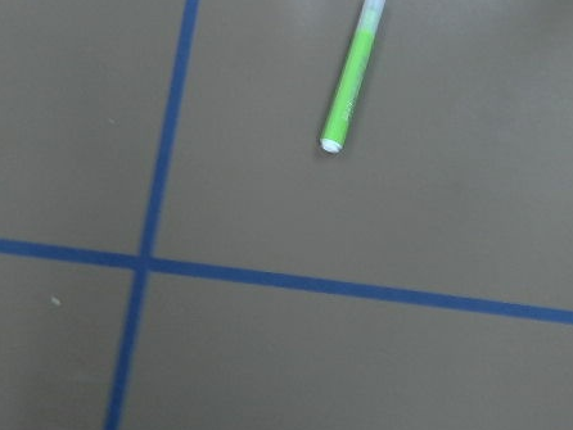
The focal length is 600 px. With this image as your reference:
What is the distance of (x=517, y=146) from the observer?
0.460 m

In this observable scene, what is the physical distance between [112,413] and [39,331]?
0.074m

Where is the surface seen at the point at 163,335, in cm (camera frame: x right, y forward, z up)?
(-8.5, 42.1, -8.3)

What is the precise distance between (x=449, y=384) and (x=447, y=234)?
0.109 m

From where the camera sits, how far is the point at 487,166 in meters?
0.456

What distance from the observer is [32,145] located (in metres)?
0.425

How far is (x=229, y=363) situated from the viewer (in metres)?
0.424

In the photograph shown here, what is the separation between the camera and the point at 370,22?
45.0cm

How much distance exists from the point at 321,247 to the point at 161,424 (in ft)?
0.536

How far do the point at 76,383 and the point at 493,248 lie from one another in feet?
1.028

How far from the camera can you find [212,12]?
1.470 feet

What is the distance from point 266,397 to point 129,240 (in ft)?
0.478

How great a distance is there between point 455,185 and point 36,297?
312 mm

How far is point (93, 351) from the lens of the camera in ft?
1.365

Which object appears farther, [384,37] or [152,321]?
[384,37]

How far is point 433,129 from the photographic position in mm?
455

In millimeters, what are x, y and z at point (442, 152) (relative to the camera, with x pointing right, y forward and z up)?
(120, 454, 48)

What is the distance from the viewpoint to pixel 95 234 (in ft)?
1.389

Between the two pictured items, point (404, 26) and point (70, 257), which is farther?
point (404, 26)

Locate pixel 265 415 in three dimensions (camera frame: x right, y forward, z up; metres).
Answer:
(-0.014, 0.422, -0.139)

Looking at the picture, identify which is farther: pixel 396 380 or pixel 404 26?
pixel 404 26
